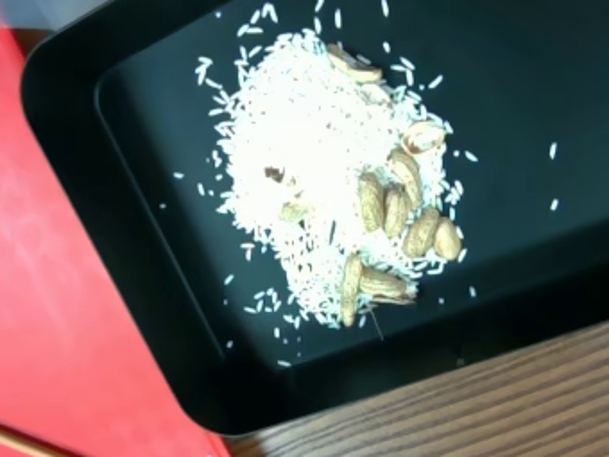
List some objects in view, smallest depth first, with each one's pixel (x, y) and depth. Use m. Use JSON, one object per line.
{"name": "peanut", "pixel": [371, 190], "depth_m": 0.249}
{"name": "peanut", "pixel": [402, 163], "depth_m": 0.250}
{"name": "peanut", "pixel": [396, 214], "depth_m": 0.256}
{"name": "white rice pile", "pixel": [300, 137], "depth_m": 0.256}
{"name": "peanut", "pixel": [418, 241], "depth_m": 0.260}
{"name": "peanut", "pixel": [446, 242], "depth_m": 0.262}
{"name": "peanut", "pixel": [353, 271], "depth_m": 0.266}
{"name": "peanut", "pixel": [373, 282], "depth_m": 0.267}

